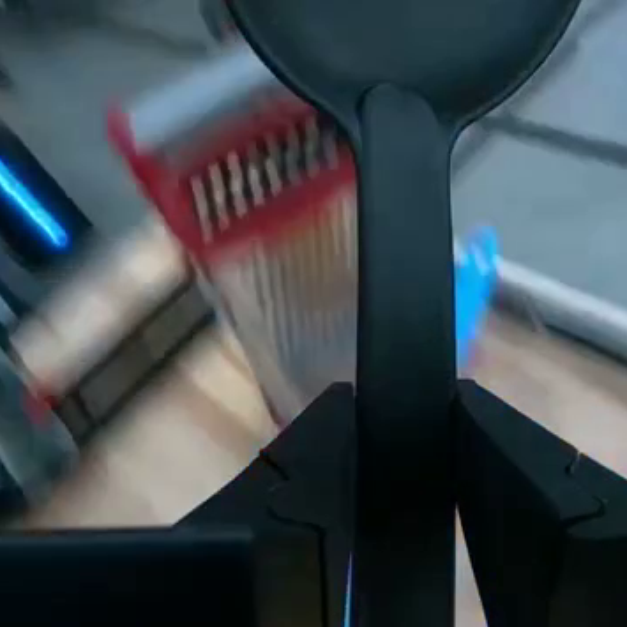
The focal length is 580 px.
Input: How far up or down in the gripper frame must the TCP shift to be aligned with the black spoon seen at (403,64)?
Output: up 6.3 centimeters
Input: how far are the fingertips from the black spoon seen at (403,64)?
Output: 7.0 centimeters
